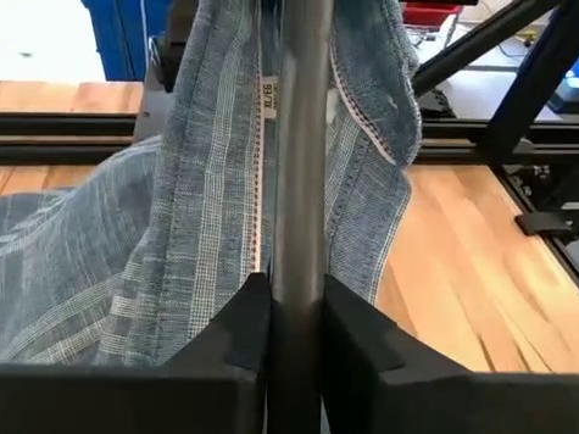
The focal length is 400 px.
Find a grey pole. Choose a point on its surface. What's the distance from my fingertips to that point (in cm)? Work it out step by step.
Where the fingertips would meet: pixel (291, 292), depth ≈ 11.0 cm
Grey pole: pixel (298, 243), depth ≈ 8.9 cm
Forward = object depth - fingertip depth = 8.9 - 11.0 = -2.1 cm
Right of the fingertips ≈ 0.0 cm
Down from the fingertips ≈ -1.5 cm
Distance = sqrt(forward^2 + right^2 + down^2) = sqrt((-2.1)^2 + 0.0^2 + (-1.5)^2) = 2.6 cm
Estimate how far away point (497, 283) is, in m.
0.382
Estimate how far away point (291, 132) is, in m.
0.093
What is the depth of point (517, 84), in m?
0.438
